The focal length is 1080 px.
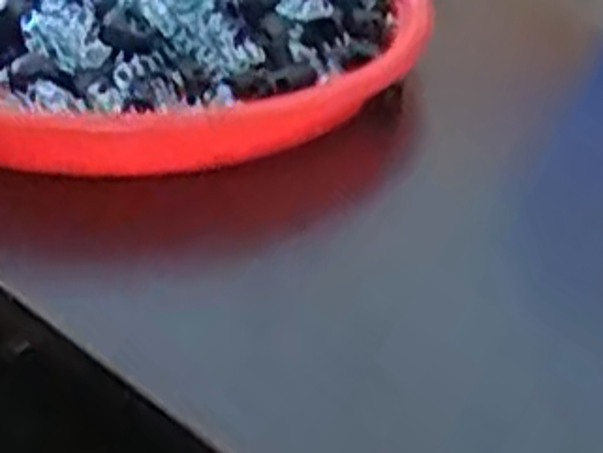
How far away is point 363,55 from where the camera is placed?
16.83 inches

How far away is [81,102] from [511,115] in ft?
1.111

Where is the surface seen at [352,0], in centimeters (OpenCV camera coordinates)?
(2.1, -9.2, 44.4)

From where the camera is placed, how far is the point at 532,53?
0.595 m

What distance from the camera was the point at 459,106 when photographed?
0.682 m

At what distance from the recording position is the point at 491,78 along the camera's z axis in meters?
0.647

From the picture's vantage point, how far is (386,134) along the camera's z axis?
1.389 feet

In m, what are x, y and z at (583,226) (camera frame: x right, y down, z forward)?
(0.168, 0.000, 0.627)

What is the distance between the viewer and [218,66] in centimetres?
40.6

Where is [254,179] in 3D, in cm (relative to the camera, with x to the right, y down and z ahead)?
(-2.0, -2.0, 48.3)

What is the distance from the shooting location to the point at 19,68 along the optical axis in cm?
39.8

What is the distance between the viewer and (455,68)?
0.682 m

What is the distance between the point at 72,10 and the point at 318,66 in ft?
0.297

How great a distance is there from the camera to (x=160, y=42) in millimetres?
409

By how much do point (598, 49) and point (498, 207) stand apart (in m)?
0.167
